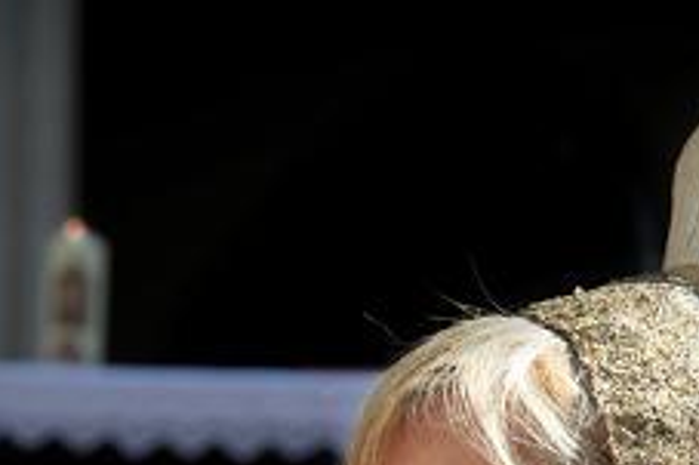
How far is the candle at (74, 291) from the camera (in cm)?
1110.2
